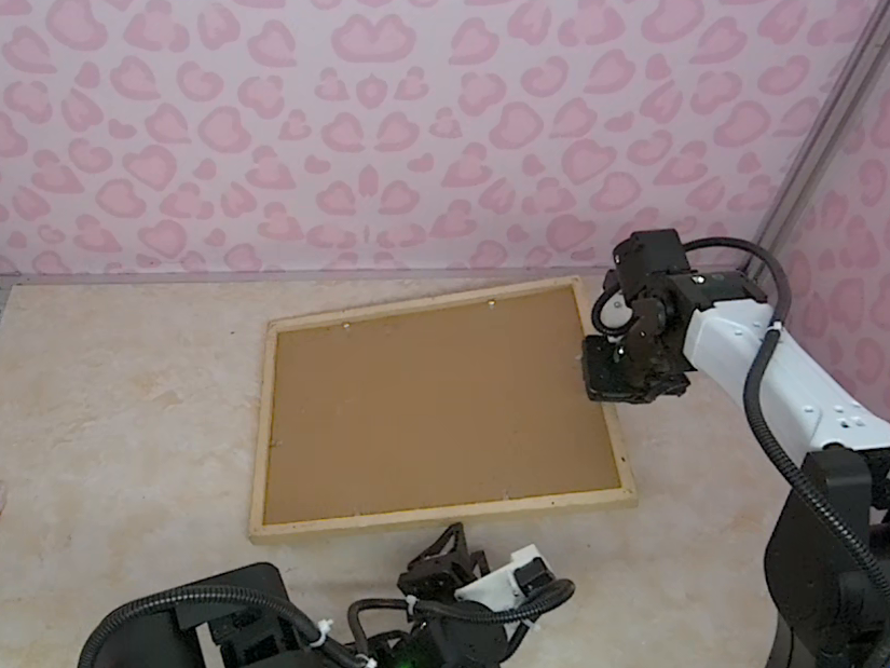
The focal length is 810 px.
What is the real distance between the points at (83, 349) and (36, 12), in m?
0.446
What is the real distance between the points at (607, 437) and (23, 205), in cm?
85.1
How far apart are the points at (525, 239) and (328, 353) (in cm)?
35.7
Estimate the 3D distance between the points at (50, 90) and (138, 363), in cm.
37.5
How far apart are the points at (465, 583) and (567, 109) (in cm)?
63.3
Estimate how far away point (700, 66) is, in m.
1.010
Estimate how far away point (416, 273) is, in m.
1.245
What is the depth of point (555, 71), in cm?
101.9
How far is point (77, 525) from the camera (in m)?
0.973
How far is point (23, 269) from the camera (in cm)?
125.3
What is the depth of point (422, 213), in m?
1.177
